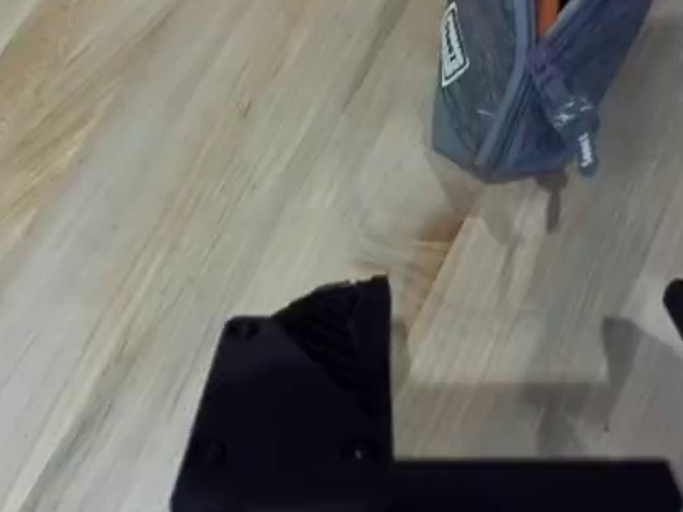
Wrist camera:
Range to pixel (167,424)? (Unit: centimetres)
31.9
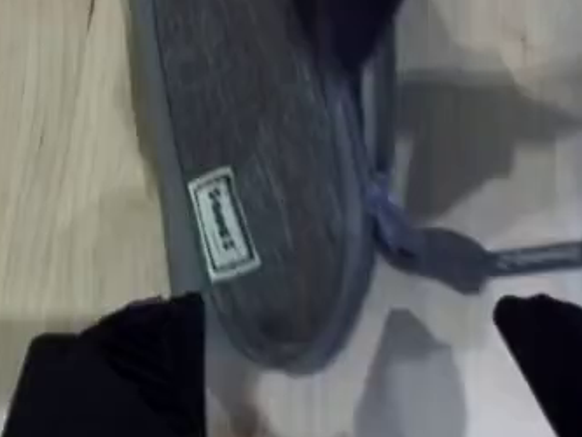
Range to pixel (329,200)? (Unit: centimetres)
19.2
